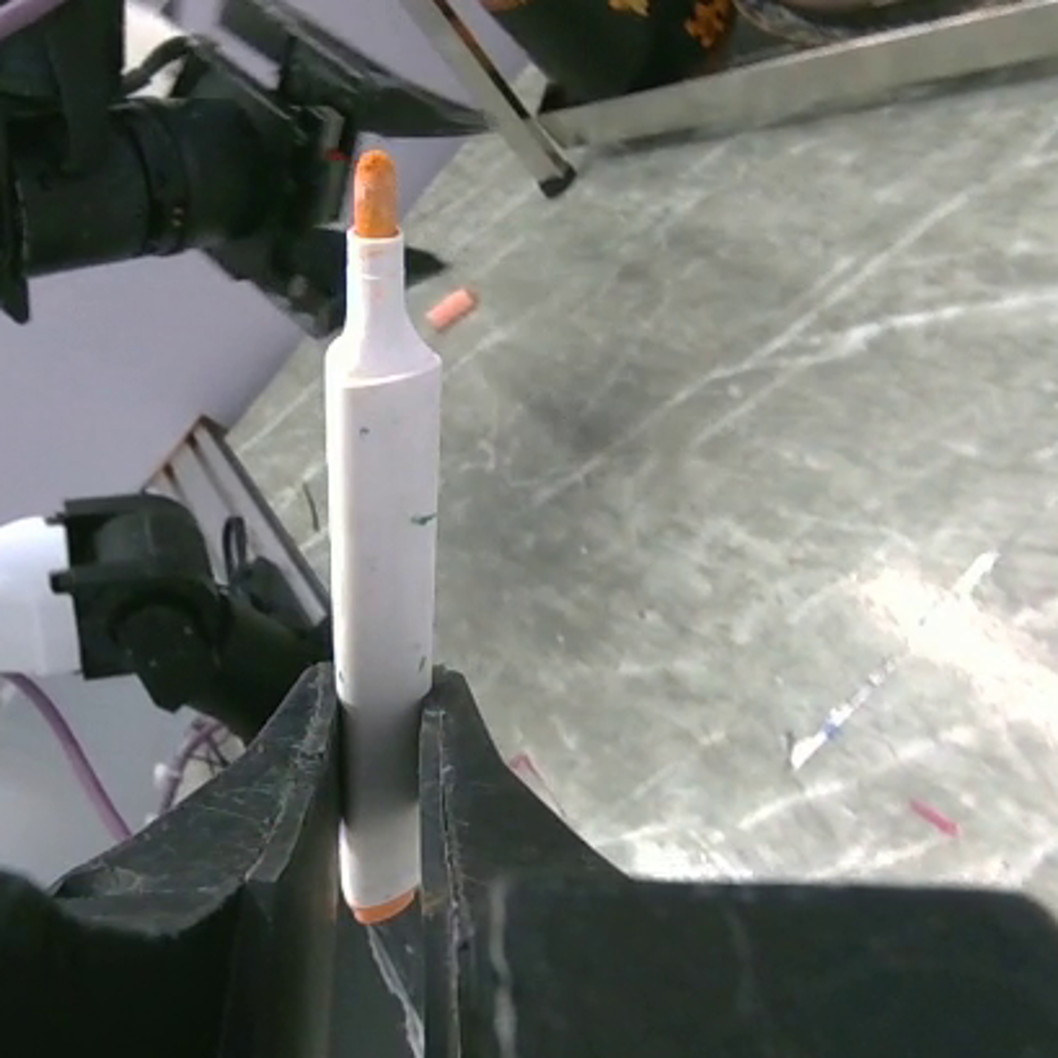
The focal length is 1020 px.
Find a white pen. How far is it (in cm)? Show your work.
Pixel: (381, 604)
Edge pixels: (329, 538), (435, 538)
Apparent size = 435 - 329 = 106 px
True size ≈ 1.2 cm
Depth = focal length × true size / apparent size = 1020 × 1.2 / 106 = 11.5 cm
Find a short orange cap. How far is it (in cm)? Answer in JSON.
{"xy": [453, 303], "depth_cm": 63.5}
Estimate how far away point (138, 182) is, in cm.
37.1
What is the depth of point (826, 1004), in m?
0.03
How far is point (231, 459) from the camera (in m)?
0.74
